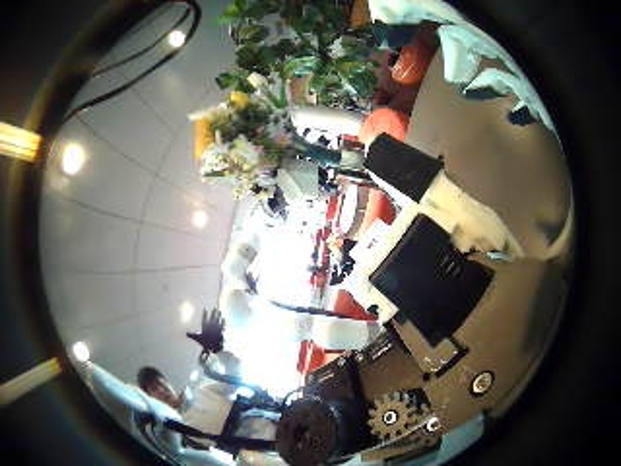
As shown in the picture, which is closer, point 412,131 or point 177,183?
point 412,131

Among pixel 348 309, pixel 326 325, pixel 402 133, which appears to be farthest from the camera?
pixel 348 309

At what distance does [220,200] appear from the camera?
258.0 cm

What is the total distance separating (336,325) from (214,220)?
2814mm

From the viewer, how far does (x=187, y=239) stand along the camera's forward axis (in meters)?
1.879

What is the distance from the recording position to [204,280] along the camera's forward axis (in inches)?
89.96

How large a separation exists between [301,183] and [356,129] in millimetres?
2950

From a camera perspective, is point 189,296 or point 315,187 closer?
point 315,187

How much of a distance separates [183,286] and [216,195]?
169.1 centimetres

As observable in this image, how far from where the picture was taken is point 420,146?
359 mm

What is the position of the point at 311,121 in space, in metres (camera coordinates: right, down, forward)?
(0.121, -2.246, 2.611)

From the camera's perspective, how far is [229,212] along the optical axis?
294.6cm

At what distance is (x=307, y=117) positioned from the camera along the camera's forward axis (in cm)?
253.7

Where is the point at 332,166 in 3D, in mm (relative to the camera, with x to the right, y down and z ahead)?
(65, -152, 331)

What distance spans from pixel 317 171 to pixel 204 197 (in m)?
2.538

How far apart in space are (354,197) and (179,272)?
9.403 ft

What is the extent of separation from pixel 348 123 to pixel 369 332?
3184mm

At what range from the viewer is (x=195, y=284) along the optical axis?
6.678 ft

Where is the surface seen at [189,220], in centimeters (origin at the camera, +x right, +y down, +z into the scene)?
(-179.4, -14.4, 188.7)

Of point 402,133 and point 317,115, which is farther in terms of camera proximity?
point 317,115

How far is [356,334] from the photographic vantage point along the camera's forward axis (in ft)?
1.135

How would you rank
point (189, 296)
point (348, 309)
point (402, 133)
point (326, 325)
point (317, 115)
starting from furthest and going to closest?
1. point (317, 115)
2. point (189, 296)
3. point (348, 309)
4. point (402, 133)
5. point (326, 325)

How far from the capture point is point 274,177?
35.6cm
